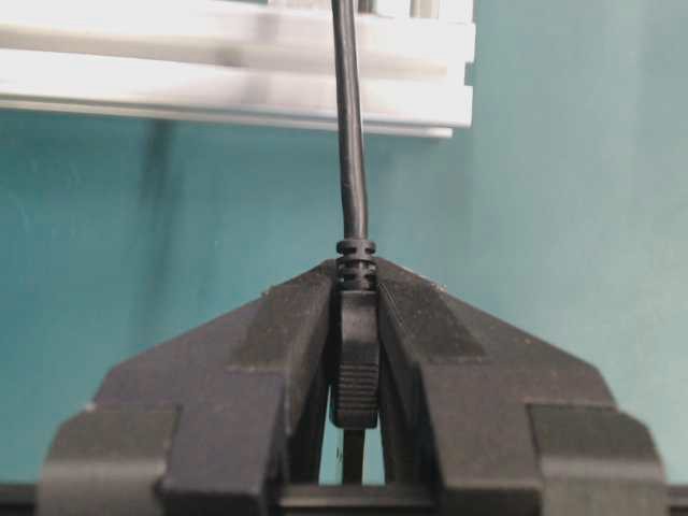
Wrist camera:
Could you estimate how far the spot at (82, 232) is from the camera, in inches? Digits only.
8.3
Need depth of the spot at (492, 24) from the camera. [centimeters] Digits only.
22.6
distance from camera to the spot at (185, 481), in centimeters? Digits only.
6.2
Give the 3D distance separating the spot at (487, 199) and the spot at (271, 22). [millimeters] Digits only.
91
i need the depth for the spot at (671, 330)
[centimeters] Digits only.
23.6
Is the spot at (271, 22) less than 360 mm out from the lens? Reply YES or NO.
YES.
